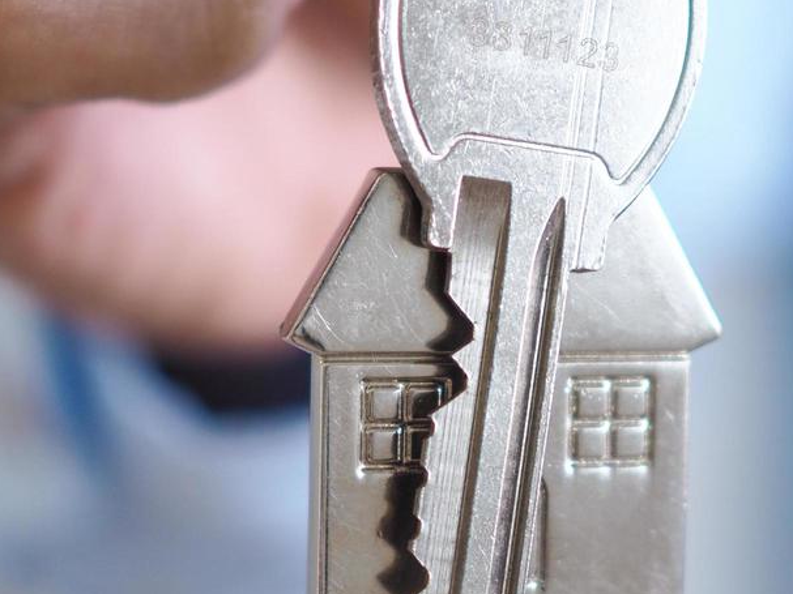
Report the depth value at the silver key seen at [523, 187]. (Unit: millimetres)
116 millimetres
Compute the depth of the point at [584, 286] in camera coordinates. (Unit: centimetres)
12.2 centimetres
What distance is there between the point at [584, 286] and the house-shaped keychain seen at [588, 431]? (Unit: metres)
0.010 metres
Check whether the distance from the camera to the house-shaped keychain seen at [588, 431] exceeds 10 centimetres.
Yep
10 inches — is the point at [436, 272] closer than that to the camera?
Yep
